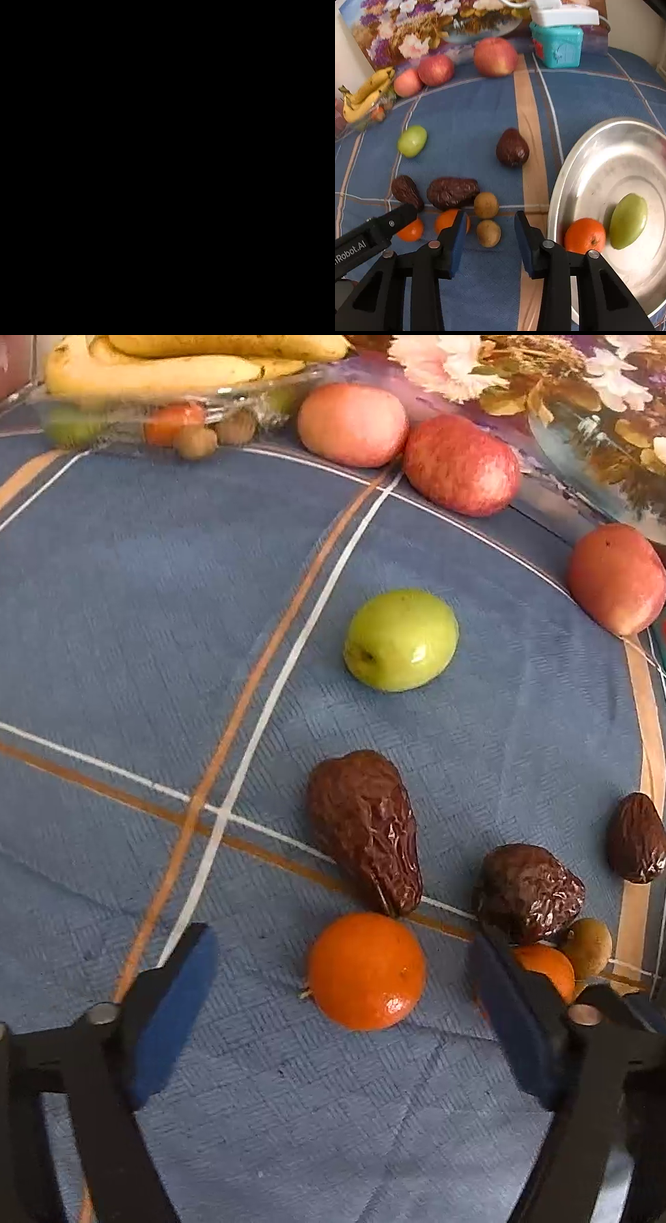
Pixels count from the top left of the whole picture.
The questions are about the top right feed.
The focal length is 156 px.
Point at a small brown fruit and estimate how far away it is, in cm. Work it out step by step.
Position in the image: (489, 233)
Edges: (476, 233), (501, 233)
Size in pixels = 501 − 476 = 25 px
True size ≈ 2.3 cm
Depth = focal length × true size ÷ size in pixels = 156 × 2.3 ÷ 25 = 14.4 cm
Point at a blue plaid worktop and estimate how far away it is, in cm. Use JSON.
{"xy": [464, 102], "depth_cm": 22.4}
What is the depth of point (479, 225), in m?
0.143
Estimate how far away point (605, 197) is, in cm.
13.0
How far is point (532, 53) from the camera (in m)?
0.247
